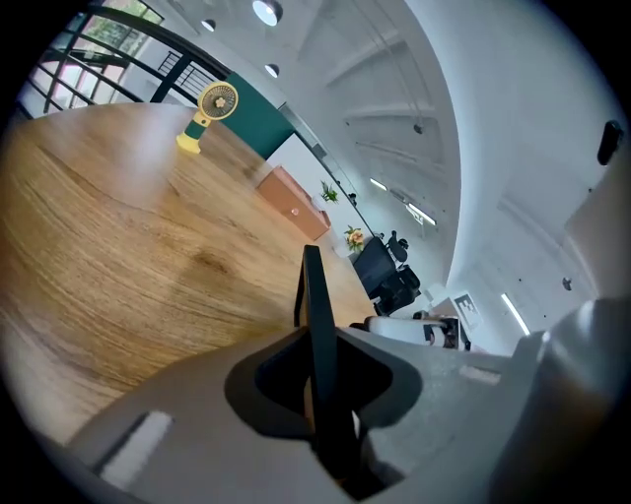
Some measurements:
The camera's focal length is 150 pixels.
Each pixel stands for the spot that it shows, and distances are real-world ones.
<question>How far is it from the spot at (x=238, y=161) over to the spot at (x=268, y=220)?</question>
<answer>9.7 inches</answer>
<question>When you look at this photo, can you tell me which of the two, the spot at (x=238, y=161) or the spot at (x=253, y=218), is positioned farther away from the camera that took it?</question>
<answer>the spot at (x=238, y=161)</answer>
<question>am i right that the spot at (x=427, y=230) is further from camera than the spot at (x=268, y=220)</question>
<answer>yes</answer>
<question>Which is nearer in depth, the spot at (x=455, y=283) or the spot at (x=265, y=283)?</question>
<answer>the spot at (x=265, y=283)</answer>
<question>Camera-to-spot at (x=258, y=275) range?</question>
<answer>8.0 inches</answer>
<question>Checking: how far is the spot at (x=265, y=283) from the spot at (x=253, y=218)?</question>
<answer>5.8 inches</answer>
